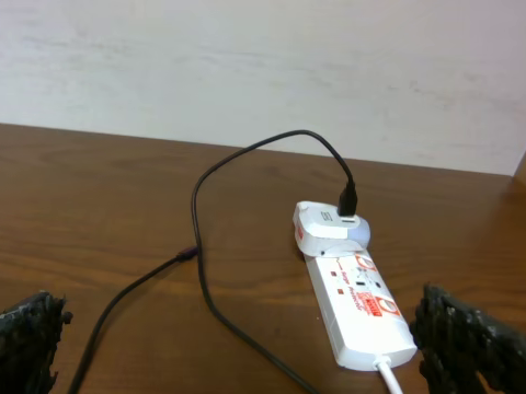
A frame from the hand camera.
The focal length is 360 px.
Which is nearer to bumping into the top border of the picture: the black plug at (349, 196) or the white adapter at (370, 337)?
the black plug
Swiping the white adapter away from the gripper: left or right, from the camera's view?
right
Which gripper side, right or left, should face the white adapter for a sideways push, as the camera sees it?
right
Is the black plug more or less of a hazard to an arm working on the right side of the view than to one on the left?
more
Which side of the black plug is its far side from the gripper, left or right, as the camera sees it?
right
